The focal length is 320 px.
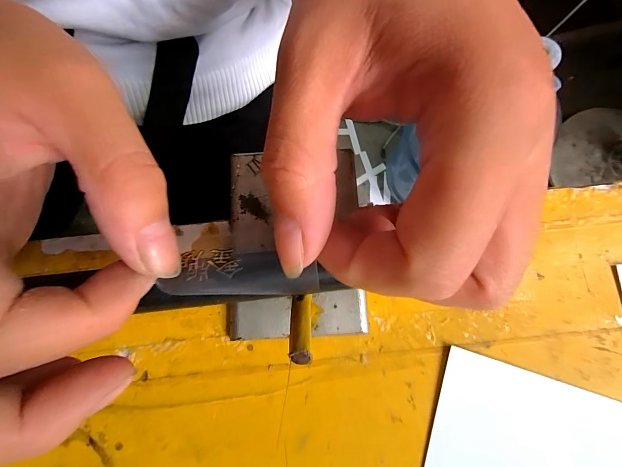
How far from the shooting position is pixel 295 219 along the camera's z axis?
0.083 meters

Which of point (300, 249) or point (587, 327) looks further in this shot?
point (587, 327)

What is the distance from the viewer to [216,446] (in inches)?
4.95

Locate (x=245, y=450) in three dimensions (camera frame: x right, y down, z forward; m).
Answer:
(-0.026, 0.085, 0.126)

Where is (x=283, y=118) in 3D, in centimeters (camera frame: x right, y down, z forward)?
(-0.7, -2.8, 7.9)

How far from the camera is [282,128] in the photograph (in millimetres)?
78

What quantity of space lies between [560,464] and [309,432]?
0.142 m

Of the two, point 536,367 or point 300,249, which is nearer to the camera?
point 300,249

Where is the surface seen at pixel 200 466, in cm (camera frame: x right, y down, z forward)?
(-4.3, 9.0, 12.4)

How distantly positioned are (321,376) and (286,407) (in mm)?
19

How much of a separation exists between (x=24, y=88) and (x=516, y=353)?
0.188m

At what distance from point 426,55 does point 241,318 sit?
0.110 metres

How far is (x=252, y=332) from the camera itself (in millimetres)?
130

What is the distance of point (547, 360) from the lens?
0.135 metres

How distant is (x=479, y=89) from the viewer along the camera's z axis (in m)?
0.062

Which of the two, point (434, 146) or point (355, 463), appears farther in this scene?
point (355, 463)

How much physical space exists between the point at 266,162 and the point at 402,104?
3.8 centimetres

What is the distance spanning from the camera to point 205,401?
5.08 inches

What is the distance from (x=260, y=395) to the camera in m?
0.130

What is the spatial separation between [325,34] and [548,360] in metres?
0.151

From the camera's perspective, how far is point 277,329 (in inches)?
5.14
